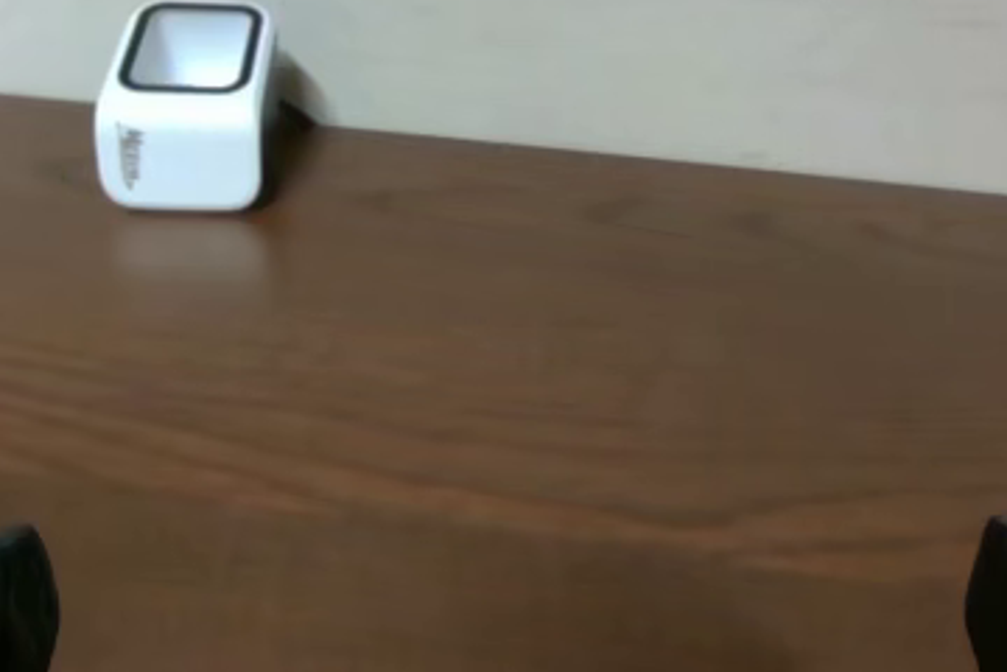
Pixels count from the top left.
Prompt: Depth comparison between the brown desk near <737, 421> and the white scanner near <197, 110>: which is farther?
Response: The white scanner.

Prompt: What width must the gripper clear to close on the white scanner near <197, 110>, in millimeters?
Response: About 89 millimeters.

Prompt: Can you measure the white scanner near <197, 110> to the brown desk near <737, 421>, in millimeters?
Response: About 311 millimeters.

